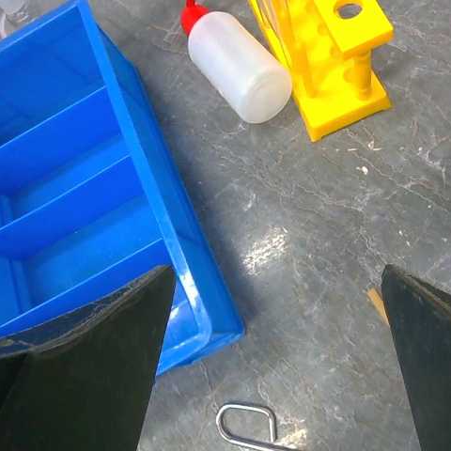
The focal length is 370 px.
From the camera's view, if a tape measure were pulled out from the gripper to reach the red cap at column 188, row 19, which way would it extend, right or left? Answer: left
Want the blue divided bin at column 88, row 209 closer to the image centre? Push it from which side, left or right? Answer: left
